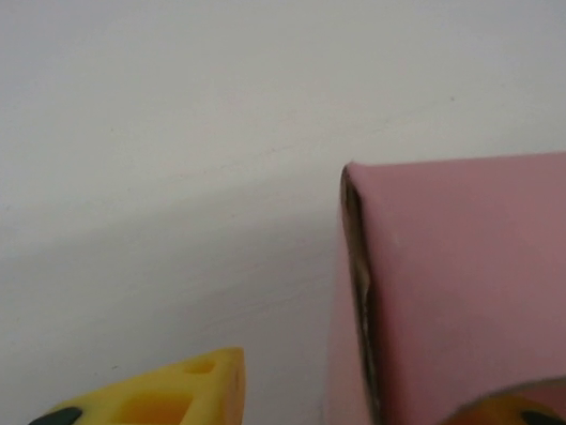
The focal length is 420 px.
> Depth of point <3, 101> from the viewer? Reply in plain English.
25 centimeters from the camera.
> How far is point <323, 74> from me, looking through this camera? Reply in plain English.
The depth is 26 centimeters.
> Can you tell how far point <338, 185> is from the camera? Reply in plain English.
Point <338, 185> sits about 20 centimeters away.
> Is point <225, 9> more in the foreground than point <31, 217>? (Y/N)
N
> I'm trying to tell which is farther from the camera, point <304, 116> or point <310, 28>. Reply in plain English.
Point <310, 28> is deeper.
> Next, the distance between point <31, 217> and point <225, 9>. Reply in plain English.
Roughly 21 centimeters.
